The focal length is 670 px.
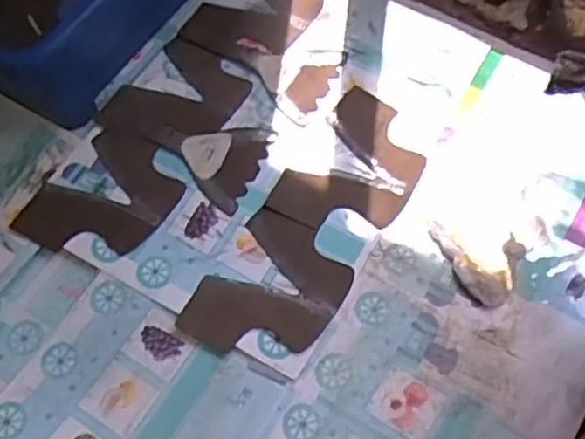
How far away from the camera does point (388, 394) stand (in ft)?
2.287

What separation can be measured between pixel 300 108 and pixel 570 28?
35.2 cm

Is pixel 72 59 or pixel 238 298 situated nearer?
pixel 238 298

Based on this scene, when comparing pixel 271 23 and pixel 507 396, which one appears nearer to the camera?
pixel 507 396

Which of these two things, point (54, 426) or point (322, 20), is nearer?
point (54, 426)

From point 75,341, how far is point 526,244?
51.6 centimetres

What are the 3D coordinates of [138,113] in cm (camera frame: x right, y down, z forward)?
(-19.6, -13.4, 86.3)

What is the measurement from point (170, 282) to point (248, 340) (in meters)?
0.114

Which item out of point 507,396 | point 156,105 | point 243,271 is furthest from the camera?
point 156,105

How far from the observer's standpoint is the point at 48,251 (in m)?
0.786

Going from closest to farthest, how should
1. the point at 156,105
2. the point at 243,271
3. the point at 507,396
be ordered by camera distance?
1. the point at 507,396
2. the point at 243,271
3. the point at 156,105

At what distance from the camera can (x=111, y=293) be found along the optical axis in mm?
761

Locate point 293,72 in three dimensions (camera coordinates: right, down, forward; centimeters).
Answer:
(0.2, -19.0, 87.0)

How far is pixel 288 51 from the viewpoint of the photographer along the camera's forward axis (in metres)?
0.879

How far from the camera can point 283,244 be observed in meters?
0.772

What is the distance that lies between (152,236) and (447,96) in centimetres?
40.8

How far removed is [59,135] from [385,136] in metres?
0.406

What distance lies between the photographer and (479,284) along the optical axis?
0.738 metres

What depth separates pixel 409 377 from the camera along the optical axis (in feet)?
2.310

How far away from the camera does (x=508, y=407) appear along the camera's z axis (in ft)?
2.243

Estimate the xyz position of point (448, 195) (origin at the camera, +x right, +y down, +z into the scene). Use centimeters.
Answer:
(18.4, -2.8, 78.8)

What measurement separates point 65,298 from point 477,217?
48.0 cm

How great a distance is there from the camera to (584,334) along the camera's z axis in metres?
0.709
